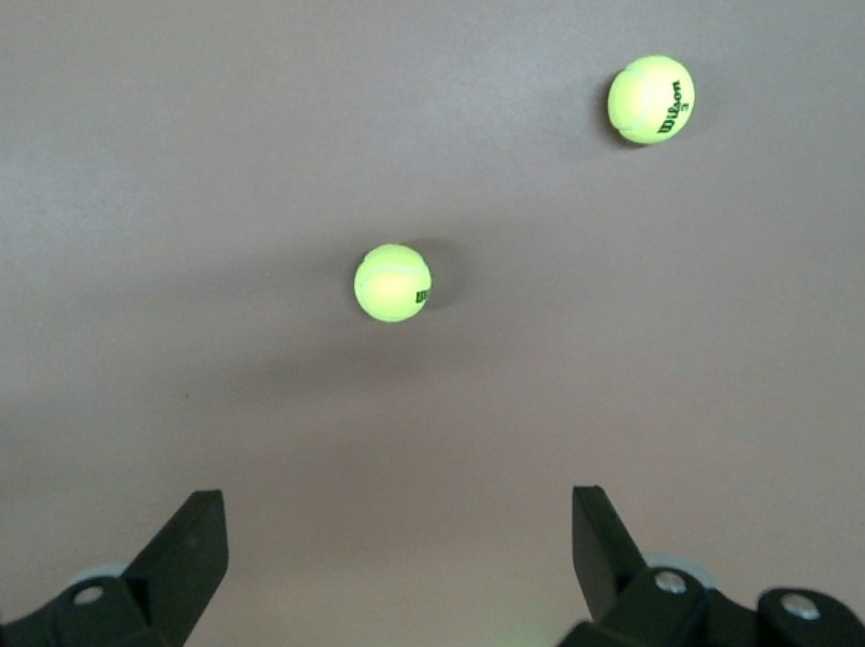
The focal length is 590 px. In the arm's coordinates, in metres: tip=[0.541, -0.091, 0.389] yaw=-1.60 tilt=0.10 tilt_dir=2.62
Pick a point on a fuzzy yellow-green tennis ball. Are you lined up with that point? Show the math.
Fuzzy yellow-green tennis ball: at (652, 93)
Where the gripper would land: (441, 263)
Offset right in the picture ≈ 0.171 m
Offset up in the picture ≈ 0.144 m
Picture right, in the arm's axes = (cos(yaw), sin(yaw)) = (cos(-1.60), sin(-1.60)) = (-0.029, -1.000)
Picture up, in the arm's axes = (-sin(yaw), cos(yaw)) = (1.000, -0.029)
Move = offset right * picture right + offset up * picture up = 0.171 * (-0.029, -1.000) + 0.144 * (1.000, -0.029) = (0.139, -0.175) m
Goal = tip + move = (0.541, -0.091) + (0.139, -0.175) = (0.680, -0.266) m
Distance to move = sqrt(0.139^2 + (-0.175)^2) = 0.223 m
Lined up (within 0.02 m)? 0.223 >= 0.02, so no
